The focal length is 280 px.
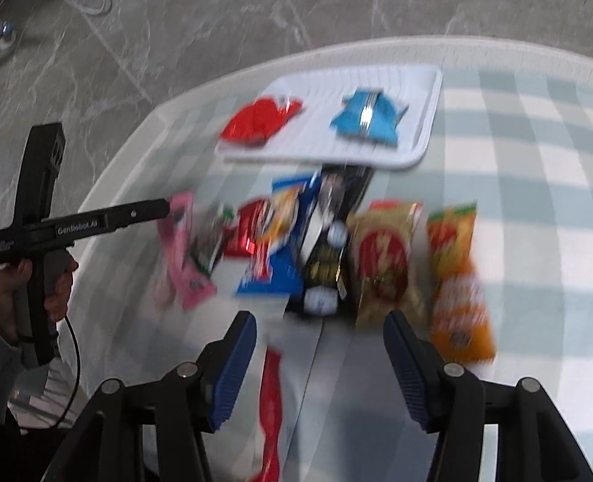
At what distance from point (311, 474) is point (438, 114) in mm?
375

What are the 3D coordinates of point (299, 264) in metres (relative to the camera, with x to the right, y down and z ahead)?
(0.002, 0.018, 0.210)

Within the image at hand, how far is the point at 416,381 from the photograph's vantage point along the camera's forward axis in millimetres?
72

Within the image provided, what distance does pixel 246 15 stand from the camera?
0.338 meters

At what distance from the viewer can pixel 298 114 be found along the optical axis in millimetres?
377

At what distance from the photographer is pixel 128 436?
0.050m

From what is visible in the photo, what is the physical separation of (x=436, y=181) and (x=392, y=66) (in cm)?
20.4

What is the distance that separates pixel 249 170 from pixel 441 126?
243 mm

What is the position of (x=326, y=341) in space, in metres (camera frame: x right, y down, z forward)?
(0.022, 0.076, 0.199)

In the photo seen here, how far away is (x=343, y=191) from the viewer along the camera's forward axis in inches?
8.83

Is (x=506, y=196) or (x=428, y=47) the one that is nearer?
(x=506, y=196)

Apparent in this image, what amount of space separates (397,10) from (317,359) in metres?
0.429

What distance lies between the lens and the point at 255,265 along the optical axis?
8.53 inches

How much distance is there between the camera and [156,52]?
1.453ft

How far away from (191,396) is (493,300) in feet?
0.636

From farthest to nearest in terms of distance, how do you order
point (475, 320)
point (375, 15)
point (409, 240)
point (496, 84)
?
point (375, 15)
point (496, 84)
point (409, 240)
point (475, 320)

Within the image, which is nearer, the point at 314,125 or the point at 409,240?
the point at 409,240

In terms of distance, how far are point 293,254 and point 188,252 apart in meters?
0.129

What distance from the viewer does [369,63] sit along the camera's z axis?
0.346 m

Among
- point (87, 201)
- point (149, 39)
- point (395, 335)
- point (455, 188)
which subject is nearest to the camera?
point (395, 335)

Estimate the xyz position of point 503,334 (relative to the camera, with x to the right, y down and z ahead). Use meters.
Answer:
(0.141, 0.065, 0.143)

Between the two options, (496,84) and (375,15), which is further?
(375,15)

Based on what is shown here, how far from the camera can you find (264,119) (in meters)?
0.352
